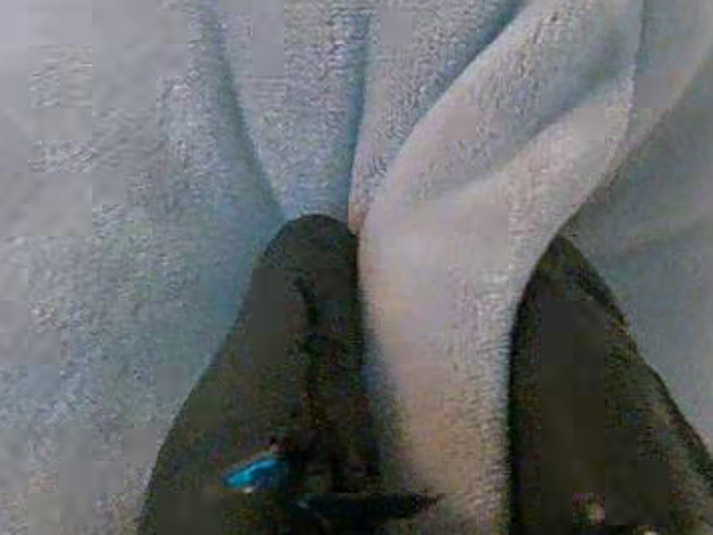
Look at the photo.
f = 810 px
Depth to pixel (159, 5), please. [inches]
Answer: 4.1 inches.
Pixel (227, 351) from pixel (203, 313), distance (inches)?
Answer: 0.9 inches.
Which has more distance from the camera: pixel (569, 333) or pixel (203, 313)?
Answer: Pixel (203, 313).
